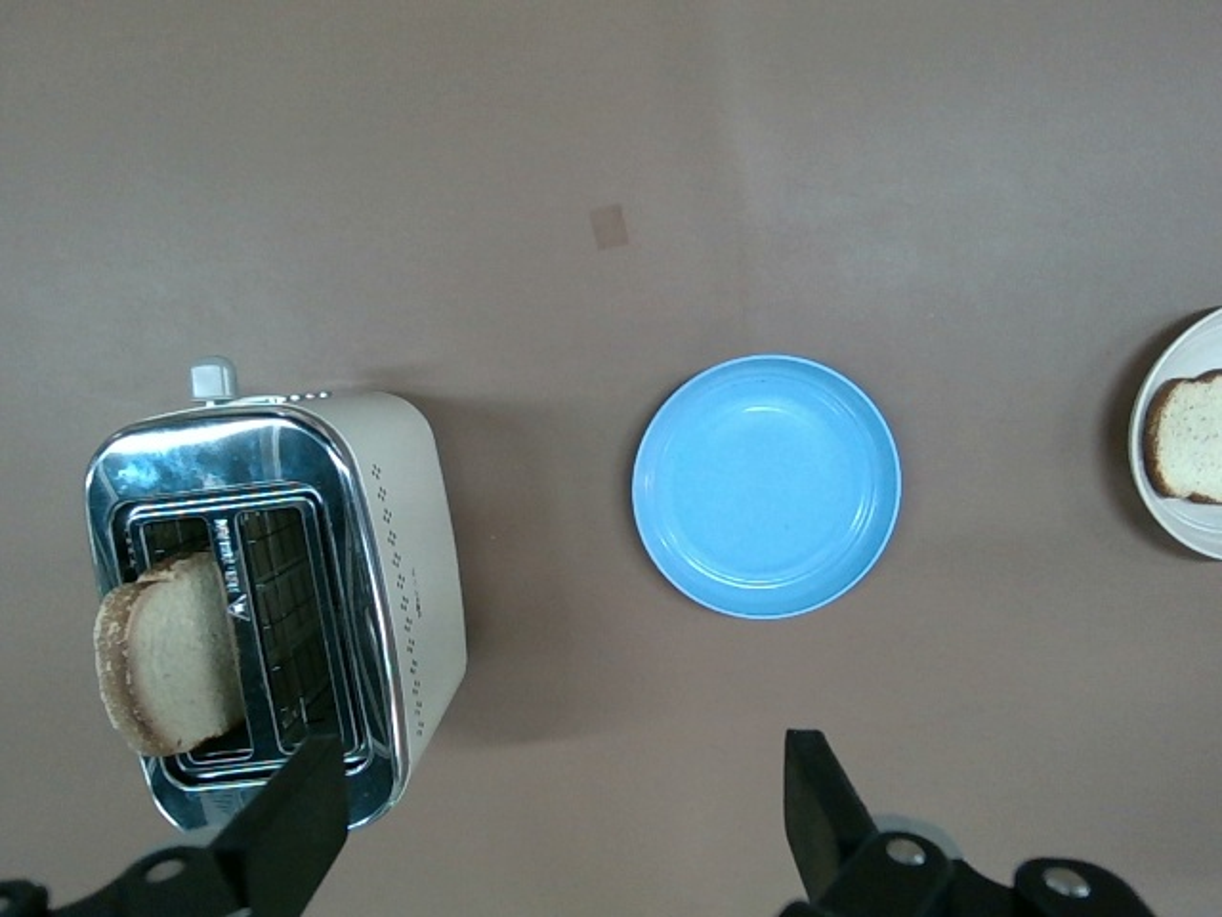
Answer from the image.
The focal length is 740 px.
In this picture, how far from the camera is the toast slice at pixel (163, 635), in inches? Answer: Looks like 14.8 inches.
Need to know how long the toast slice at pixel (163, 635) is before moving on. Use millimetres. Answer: About 97 millimetres, I think.
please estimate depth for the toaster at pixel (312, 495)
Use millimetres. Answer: Maybe 389 millimetres.
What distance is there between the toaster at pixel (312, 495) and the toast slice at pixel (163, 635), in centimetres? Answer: It comes to 10.2 centimetres.
